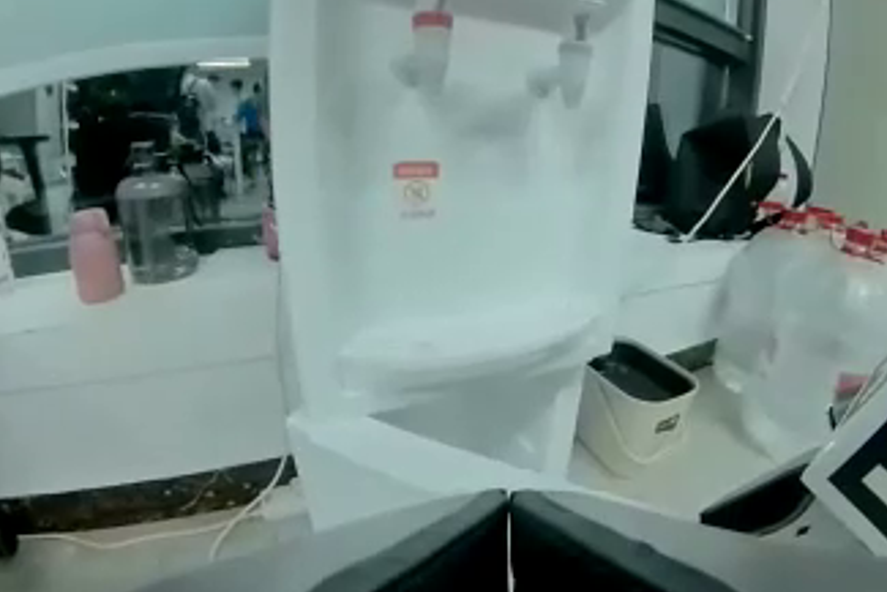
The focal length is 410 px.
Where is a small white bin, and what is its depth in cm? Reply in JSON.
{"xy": [634, 424], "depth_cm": 67.8}
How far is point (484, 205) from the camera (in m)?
0.32
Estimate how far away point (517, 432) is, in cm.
49.4
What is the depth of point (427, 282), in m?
0.32
